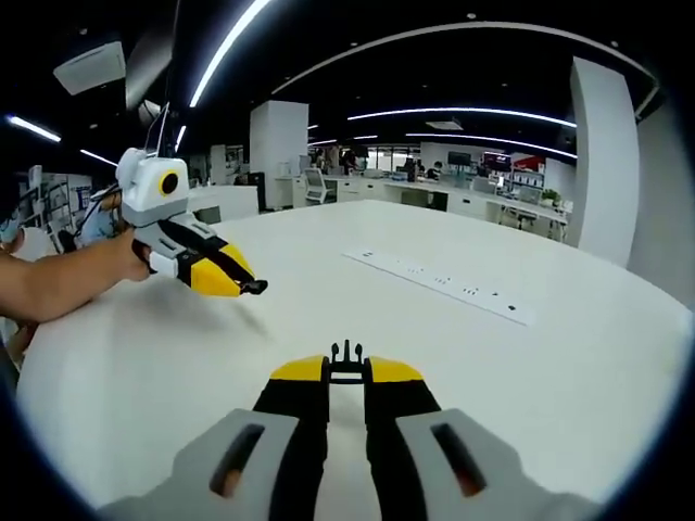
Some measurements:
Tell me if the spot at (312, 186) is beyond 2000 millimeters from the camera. yes
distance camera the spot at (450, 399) The depth is 124 millimeters.
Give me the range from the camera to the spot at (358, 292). That's 262 millimeters.
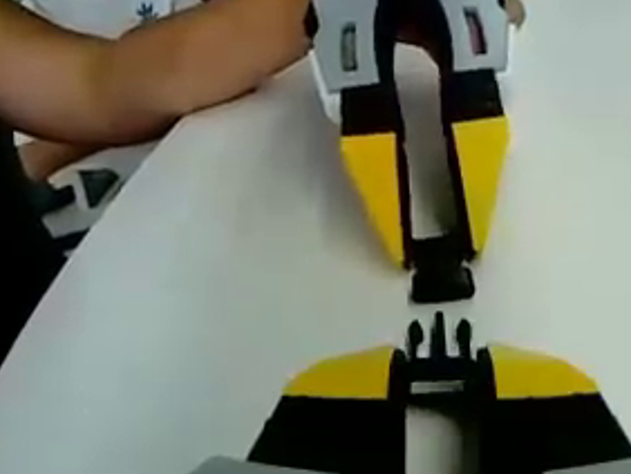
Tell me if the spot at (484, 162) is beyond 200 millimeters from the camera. no
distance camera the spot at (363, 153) The depth is 168 millimeters.
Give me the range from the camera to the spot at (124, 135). That's 375 millimeters.
